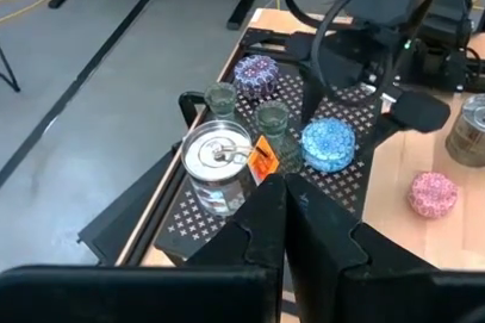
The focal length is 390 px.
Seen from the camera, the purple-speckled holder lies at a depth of 0.55m.
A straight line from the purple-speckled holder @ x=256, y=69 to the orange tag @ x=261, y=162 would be 0.18m long.
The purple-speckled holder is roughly 0.06m across.
